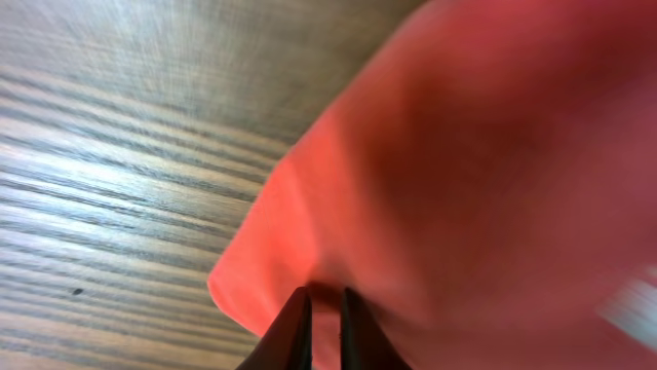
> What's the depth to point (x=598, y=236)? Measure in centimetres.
11.1 cm
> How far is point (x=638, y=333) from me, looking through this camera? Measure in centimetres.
12.8 cm
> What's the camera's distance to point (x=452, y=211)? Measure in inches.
4.3 in
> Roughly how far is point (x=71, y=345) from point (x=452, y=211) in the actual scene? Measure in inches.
6.0 in
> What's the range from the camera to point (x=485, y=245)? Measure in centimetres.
11.4 cm
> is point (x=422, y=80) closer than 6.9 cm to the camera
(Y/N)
N
